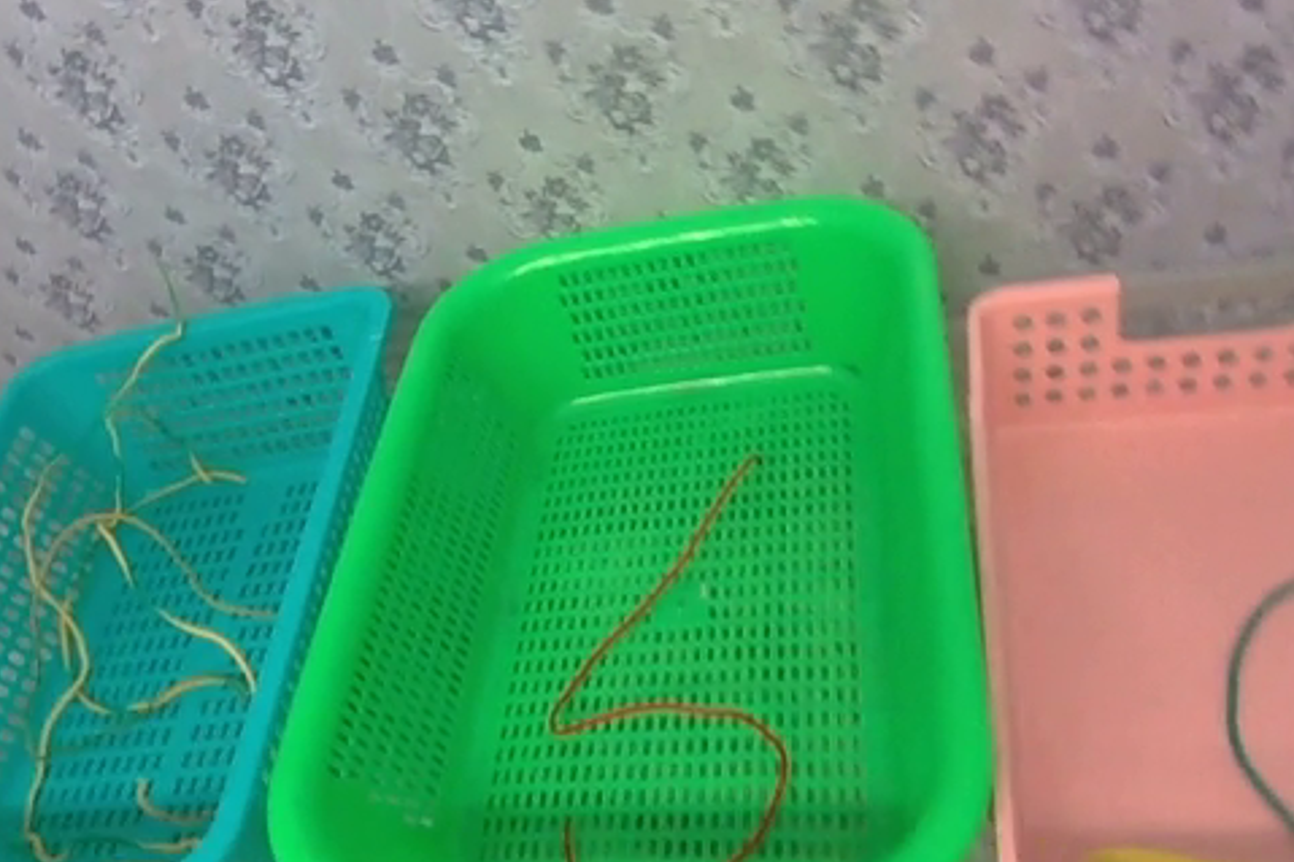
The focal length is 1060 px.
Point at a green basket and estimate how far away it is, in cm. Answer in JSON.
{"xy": [592, 385], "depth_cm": 62.5}
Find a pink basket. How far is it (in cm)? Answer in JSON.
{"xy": [1168, 425], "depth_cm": 50.4}
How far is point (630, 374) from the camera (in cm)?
61.6
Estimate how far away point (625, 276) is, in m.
0.576
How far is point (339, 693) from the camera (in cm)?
43.4
